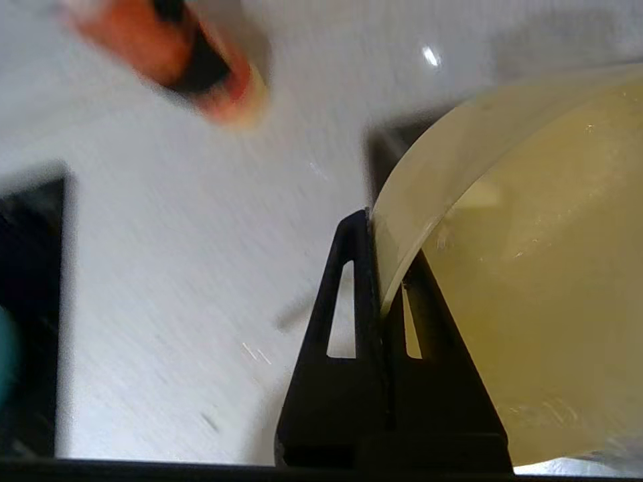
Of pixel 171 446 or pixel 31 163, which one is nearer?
pixel 171 446

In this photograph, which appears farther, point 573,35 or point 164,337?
point 164,337

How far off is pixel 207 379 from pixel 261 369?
0.048 metres

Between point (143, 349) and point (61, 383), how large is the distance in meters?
0.098

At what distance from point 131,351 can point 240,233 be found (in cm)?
14.0

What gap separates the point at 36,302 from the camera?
40.5cm

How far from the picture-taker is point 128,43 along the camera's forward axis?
24.0 centimetres

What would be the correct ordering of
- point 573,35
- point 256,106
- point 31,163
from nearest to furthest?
1. point 573,35
2. point 256,106
3. point 31,163

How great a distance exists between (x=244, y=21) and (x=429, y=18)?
0.143 m

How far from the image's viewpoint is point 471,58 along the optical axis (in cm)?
27.2

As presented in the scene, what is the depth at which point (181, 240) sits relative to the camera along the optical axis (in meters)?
0.349

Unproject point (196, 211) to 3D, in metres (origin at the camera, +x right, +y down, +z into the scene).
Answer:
(-0.099, -0.024, 0.346)

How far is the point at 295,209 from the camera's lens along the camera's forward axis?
311 millimetres

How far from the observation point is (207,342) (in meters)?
0.329

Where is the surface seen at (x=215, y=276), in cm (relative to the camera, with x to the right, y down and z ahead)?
(-8.1, 2.7, 33.3)

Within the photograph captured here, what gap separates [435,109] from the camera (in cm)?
28.1

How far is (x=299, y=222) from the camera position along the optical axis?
309mm

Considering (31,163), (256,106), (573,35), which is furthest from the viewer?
(31,163)

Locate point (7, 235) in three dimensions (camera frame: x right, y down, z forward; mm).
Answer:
(-311, -5, 429)

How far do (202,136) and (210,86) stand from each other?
0.223 feet

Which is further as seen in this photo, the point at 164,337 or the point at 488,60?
the point at 164,337

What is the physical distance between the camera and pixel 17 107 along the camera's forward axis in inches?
16.21

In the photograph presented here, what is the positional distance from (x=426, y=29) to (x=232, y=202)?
182 mm
